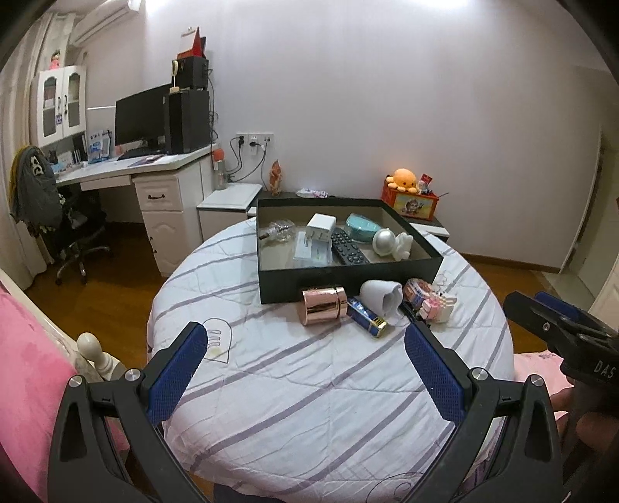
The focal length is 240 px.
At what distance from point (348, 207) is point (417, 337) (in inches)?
17.30

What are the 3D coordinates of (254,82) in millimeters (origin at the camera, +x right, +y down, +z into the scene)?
(-301, -1057, 1158)

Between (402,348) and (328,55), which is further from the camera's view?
(328,55)

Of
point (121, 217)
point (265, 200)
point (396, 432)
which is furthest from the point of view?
point (121, 217)

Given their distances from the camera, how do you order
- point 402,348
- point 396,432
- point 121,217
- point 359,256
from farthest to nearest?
point 121,217 → point 359,256 → point 402,348 → point 396,432

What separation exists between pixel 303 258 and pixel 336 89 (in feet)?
4.283

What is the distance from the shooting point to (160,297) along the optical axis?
29.8 cm

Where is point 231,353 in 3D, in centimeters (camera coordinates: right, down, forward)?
(-7.9, 10.8, 23.8)

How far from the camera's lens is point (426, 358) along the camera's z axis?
0.083 metres

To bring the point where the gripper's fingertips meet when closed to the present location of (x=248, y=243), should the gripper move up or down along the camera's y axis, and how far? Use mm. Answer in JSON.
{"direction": "up", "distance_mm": 56}

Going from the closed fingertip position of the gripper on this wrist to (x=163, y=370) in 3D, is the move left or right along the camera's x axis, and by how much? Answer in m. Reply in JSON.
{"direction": "left", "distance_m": 0.050}

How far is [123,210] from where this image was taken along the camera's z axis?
5.557 ft

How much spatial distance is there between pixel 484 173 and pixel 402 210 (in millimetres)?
816

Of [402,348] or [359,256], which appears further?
[359,256]

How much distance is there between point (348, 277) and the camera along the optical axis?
30.7 centimetres

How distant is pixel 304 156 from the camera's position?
142.7 cm

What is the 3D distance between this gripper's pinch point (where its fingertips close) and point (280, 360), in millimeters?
135

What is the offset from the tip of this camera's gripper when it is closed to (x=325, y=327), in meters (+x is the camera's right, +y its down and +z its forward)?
(0.027, 0.054, 0.151)

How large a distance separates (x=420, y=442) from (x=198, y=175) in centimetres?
141.2

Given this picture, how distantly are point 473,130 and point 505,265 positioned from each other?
136.5 centimetres

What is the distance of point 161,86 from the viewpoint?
102.2 centimetres

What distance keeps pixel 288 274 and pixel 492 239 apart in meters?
2.131

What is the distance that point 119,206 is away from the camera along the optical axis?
1.667m

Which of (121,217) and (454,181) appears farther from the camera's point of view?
(121,217)

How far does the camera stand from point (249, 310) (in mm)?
295

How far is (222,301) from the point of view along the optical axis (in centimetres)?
30.1

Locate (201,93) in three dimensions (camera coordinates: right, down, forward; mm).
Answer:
(-592, -931, 1053)
